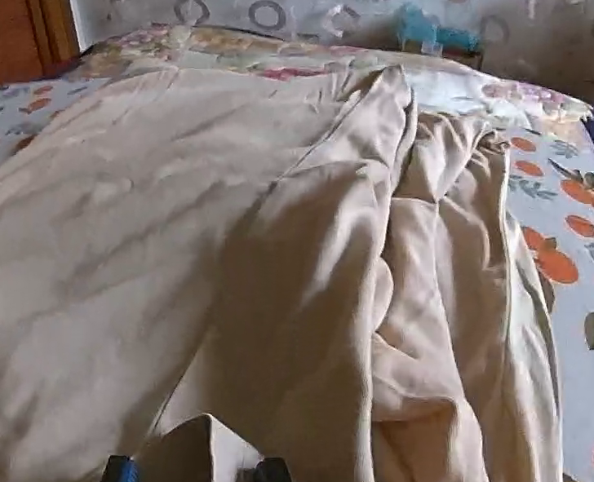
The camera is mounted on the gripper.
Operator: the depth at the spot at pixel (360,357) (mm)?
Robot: About 147 mm.
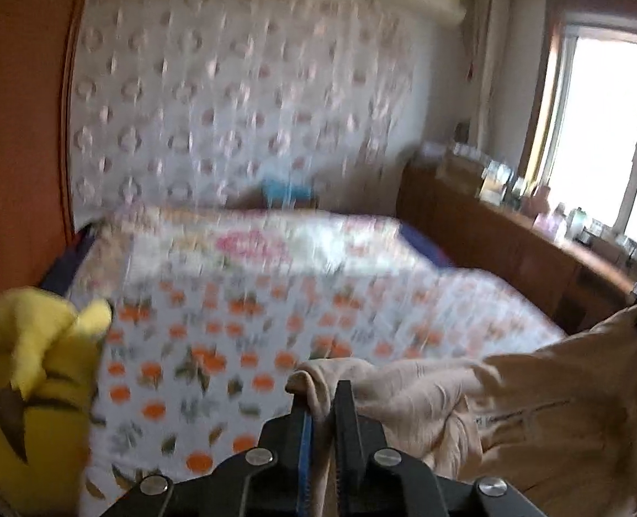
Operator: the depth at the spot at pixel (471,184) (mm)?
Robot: About 1804 mm.
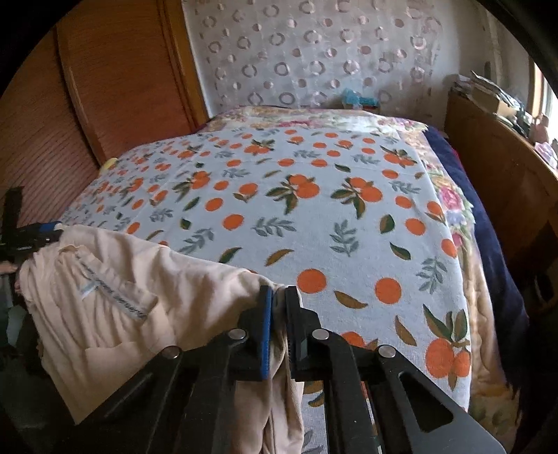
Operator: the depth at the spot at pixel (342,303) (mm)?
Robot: About 130 mm.
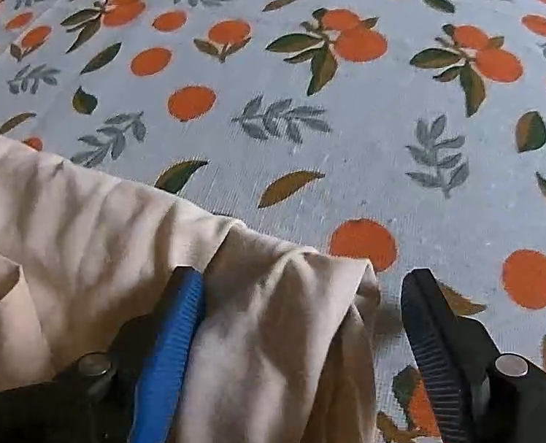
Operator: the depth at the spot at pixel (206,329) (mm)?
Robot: About 110 mm.
